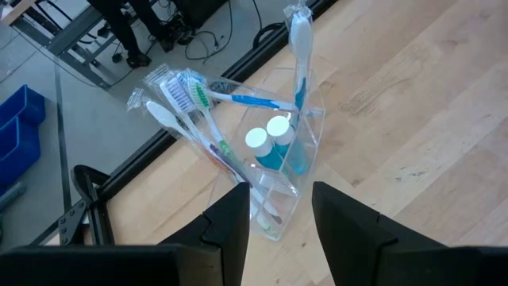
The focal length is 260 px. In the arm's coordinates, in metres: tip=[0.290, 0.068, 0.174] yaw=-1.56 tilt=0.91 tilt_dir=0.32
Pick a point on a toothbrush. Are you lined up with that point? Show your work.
Toothbrush: pixel (300, 35)
Spot straight below the gripper: (334, 246)
Gap right in the image ≈ 0.014 m, ignoring height (the point only appears left of the landing spot because of the viewpoint)
Gap up in the image ≈ 0.119 m
Image right, in the arm's axes = (cos(yaw), sin(yaw)) = (cos(-1.56), sin(-1.56)) = (0.011, -1.000)
Image up, in the arm's axes = (-sin(yaw), cos(yaw)) = (1.000, 0.011)
Move = gap right * image right + gap up * image up = 0.014 * (0.011, -1.000) + 0.119 * (1.000, 0.011) = (0.119, -0.013) m
Target = tip + move = (0.290, 0.068) + (0.119, -0.013) = (0.409, 0.055) m
Length of the move = sqrt(0.119^2 + (-0.013)^2) = 0.120 m
Lined up (within 0.02 m)? 0.120 >= 0.02, so no
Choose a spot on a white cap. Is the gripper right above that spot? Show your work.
White cap: pixel (279, 128)
Spot straight below the gripper: (334, 246)
Gap right in the image ≈ -0.025 m
Gap up in the image ≈ 0.093 m
Image right, in the arm's axes = (cos(yaw), sin(yaw)) = (cos(-1.56), sin(-1.56)) = (0.011, -1.000)
Image up, in the arm's axes = (-sin(yaw), cos(yaw)) = (1.000, 0.011)
Move = gap right * image right + gap up * image up = -0.025 * (0.011, -1.000) + 0.093 * (1.000, 0.011) = (0.093, 0.026) m
Target = tip + move = (0.290, 0.068) + (0.093, 0.026) = (0.383, 0.094) m
Length of the move = sqrt(0.093^2 + 0.026^2) = 0.097 m
Lined up (within 0.02 m)? 0.097 >= 0.02, so no
